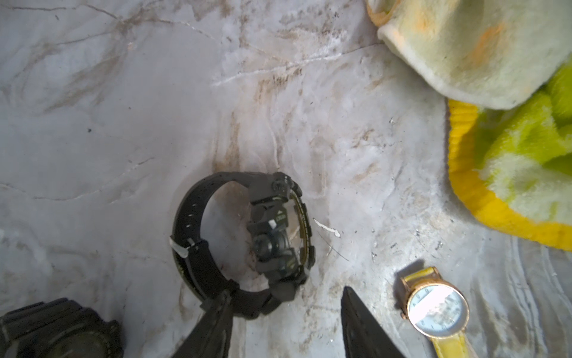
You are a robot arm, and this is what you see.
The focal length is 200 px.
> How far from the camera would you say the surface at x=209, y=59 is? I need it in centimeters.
13.6 centimeters
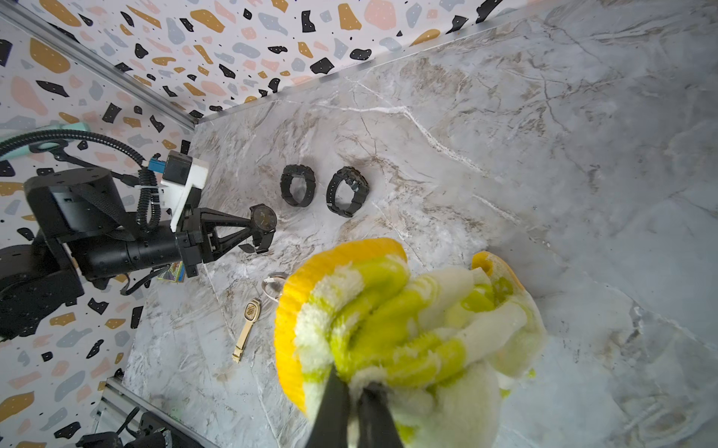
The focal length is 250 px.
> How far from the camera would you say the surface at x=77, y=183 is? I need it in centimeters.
26.3 centimeters
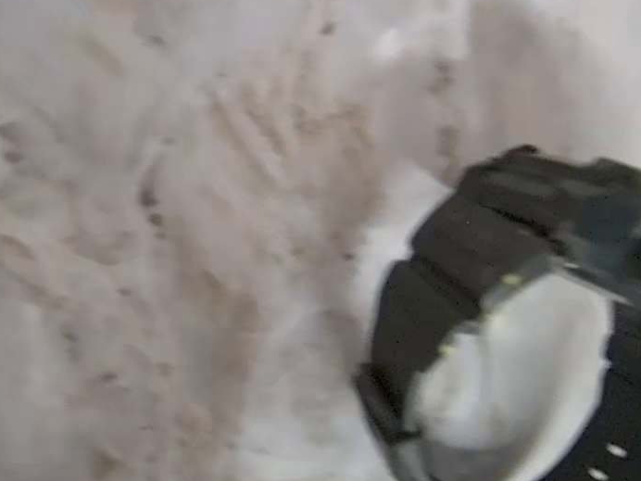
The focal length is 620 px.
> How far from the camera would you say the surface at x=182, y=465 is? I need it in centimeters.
11.3 centimeters
